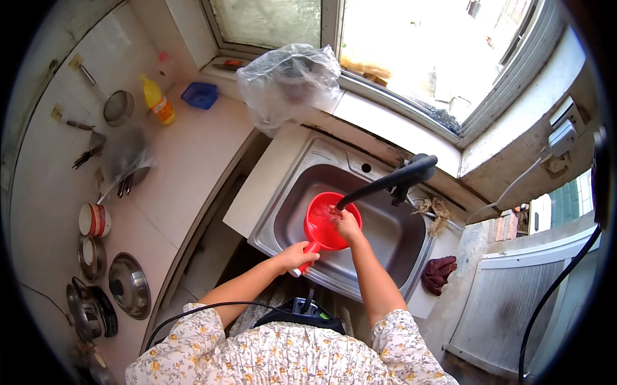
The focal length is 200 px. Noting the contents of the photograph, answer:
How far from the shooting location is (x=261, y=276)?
385mm

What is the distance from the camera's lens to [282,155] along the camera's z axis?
0.624m

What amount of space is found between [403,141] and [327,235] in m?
0.368

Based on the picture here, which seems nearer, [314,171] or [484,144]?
[484,144]

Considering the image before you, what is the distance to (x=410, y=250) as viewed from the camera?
1.988 feet

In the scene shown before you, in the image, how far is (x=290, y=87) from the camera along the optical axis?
1.399ft

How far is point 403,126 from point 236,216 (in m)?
0.575

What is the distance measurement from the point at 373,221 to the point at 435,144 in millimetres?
398

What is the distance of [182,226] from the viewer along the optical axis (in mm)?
574

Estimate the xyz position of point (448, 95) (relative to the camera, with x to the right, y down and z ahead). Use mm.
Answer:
(2135, -1249, 2178)

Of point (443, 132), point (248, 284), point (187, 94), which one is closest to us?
point (248, 284)

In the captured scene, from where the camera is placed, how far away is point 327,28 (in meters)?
0.398

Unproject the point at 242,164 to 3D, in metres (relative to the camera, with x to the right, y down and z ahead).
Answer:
(-0.340, -0.082, 1.048)

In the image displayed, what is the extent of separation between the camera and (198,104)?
73.3cm

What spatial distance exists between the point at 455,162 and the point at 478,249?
1425 mm

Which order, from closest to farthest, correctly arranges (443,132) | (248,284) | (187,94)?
(248,284), (443,132), (187,94)

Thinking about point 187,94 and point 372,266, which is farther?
point 187,94

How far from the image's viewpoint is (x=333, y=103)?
540 millimetres

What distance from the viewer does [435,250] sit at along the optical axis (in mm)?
507

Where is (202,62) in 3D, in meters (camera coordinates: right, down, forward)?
(-0.412, -0.472, 0.621)

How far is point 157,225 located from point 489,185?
111.3 centimetres

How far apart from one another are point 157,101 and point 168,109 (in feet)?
0.227
